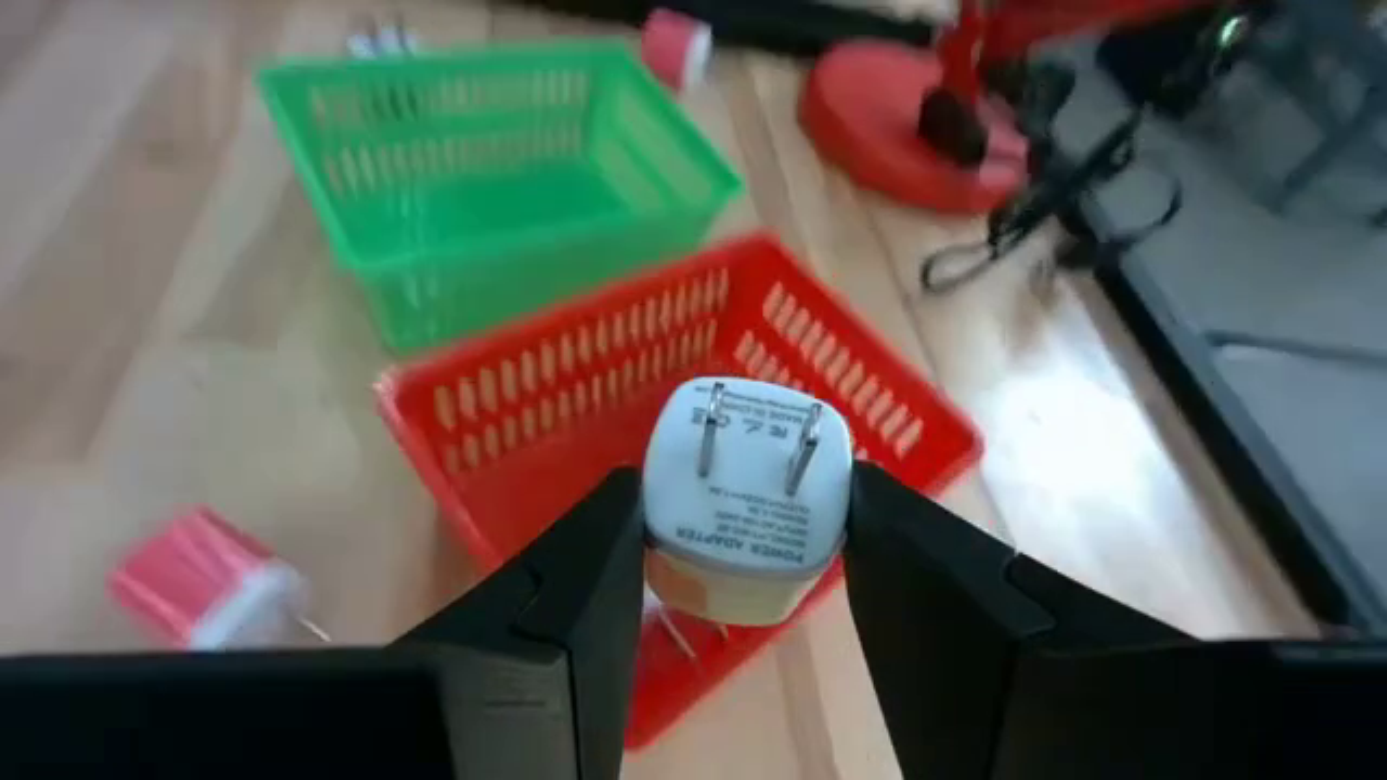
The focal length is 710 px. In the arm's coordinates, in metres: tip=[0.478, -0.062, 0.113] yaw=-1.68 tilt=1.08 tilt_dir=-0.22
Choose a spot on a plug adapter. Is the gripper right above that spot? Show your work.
Plug adapter: at (737, 503)
Spot straight below the gripper: (762, 509)
Gap right in the picture: about -0.007 m
Gap up in the picture: about -0.005 m
Picture right, in the arm's axes = (cos(yaw), sin(yaw)) = (cos(-1.68), sin(-1.68)) = (-0.109, -0.994)
Picture up, in the arm's axes = (-sin(yaw), cos(yaw)) = (0.994, -0.109)
Move = gap right * picture right + gap up * picture up = -0.007 * (-0.109, -0.994) + (-0.005) * (0.994, -0.109) = (-0.004, 0.008) m
Target = tip + move = (0.478, -0.062) + (-0.004, 0.008) = (0.474, -0.054) m
Length of the move = sqrt((-0.004)^2 + 0.008^2) = 0.009 m
Lined up (within 0.02 m)? 0.009 < 0.02, so yes
